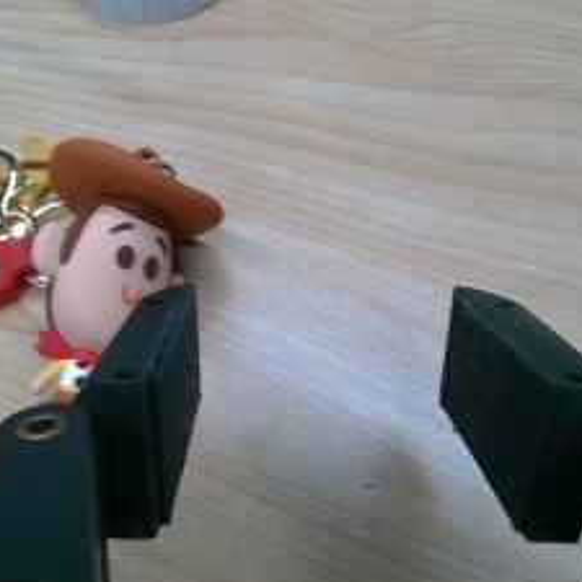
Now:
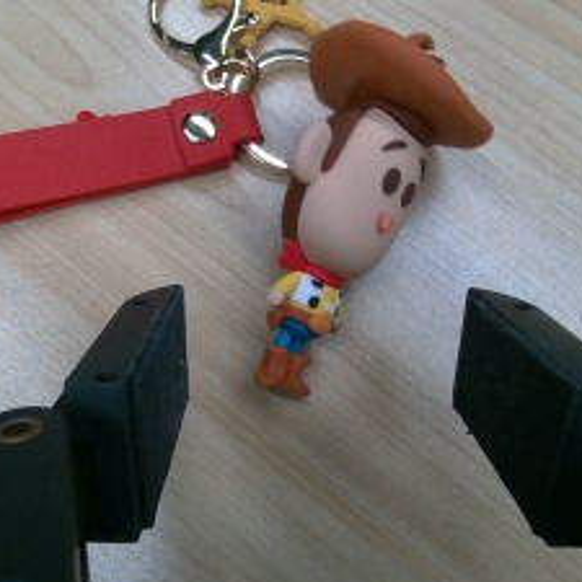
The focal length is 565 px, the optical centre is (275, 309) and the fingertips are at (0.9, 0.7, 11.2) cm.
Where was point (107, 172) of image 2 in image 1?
out of view
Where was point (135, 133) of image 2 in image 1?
out of view
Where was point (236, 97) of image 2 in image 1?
[16, 240]
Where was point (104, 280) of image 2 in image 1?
out of view
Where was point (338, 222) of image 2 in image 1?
[84, 303]
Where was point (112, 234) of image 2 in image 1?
out of view
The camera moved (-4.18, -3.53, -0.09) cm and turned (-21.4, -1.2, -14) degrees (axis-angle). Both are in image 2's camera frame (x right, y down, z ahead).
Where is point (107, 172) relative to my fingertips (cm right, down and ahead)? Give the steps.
Match in image 1: out of view, so can't triangulate
Estimated depth ~ 12.2 cm
Right of the camera = (x - centre x) * depth / focal length = (107 - 275) * 12.2 / 565 = -3.6 cm
Down from the camera = (y - centre y) * depth / focal length = (172 - 309) * 12.2 / 565 = -3.0 cm
Offset = (right, down, depth) - fingertips = (-3.6, -3.0, 12.2) - (0.9, 0.7, 11.2) = (-4.5, -3.7, 1.0) cm
If I closed now, would that point be between the fingertips? no
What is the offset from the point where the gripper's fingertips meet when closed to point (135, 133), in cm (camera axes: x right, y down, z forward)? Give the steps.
Match in image 1: out of view, so can't triangulate
Estimated depth ~ 12.4 cm
Right of the camera = (x - centre x) * depth / focal length = (135 - 275) * 12.4 / 565 = -3.1 cm
Down from the camera = (y - centre y) * depth / focal length = (133 - 309) * 12.4 / 565 = -3.9 cm
Offset = (right, down, depth) - fingertips = (-3.1, -3.9, 12.4) - (0.9, 0.7, 11.2) = (-4.0, -4.6, 1.2) cm
If I closed now, would that point be between the fingertips? no
